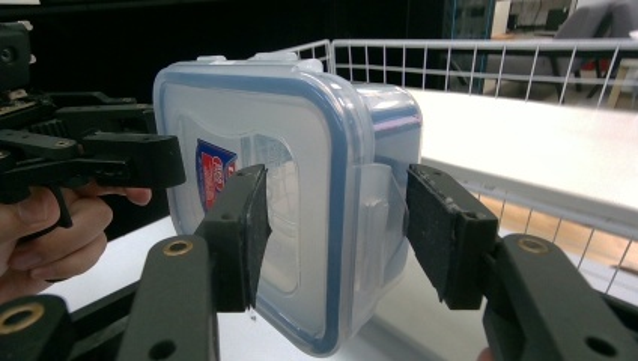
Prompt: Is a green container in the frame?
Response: no

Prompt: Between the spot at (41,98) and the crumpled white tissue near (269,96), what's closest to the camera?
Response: I don't see the crumpled white tissue anywhere in the frame.

Prompt: At which pixel can you see the container, and how far away, in millimetres?
Response: (301,188), 98 mm

Prompt: How far does the camera sit from the spot at (397,271)?
Response: approximately 125 mm

